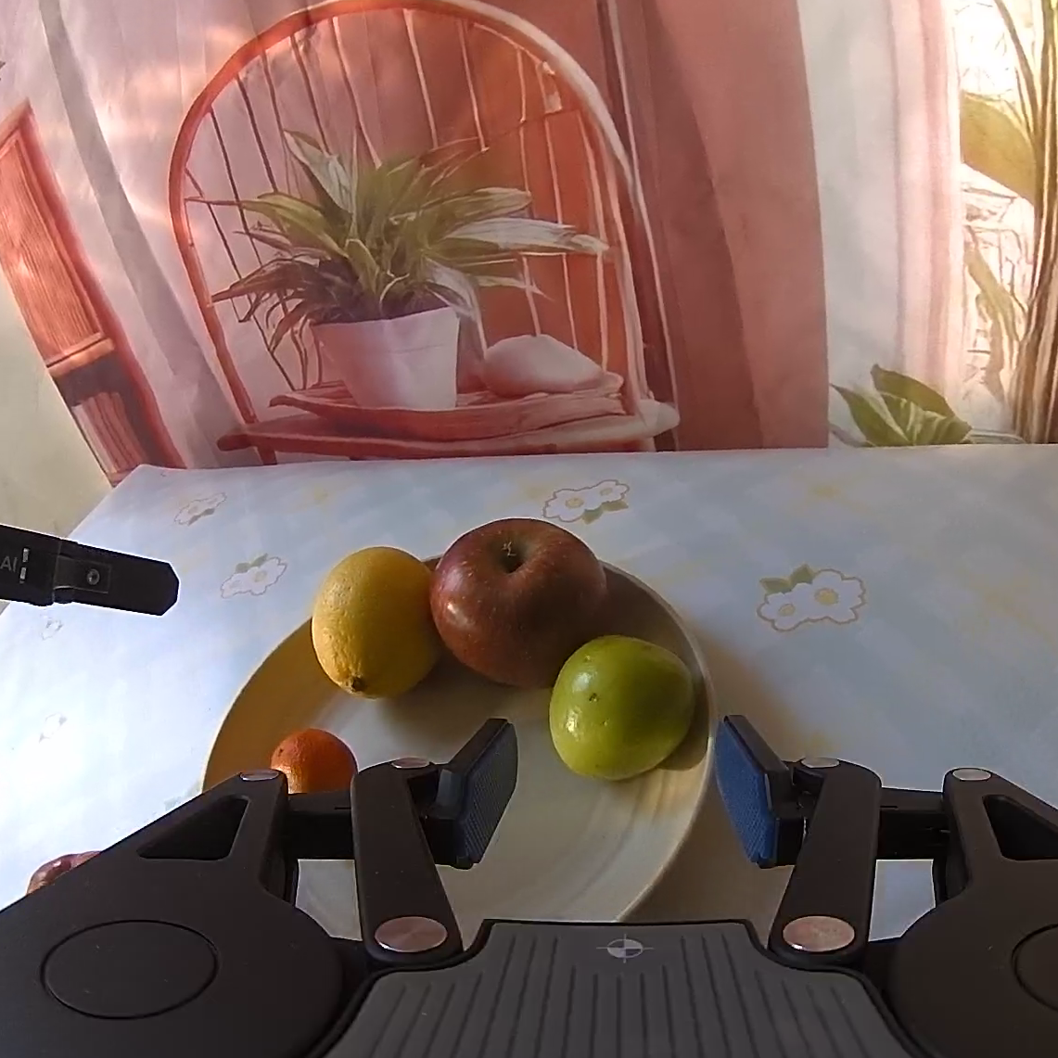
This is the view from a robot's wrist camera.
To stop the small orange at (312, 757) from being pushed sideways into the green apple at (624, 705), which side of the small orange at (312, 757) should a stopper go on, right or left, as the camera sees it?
Right.
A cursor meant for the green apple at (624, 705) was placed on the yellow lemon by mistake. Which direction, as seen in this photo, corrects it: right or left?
Right.
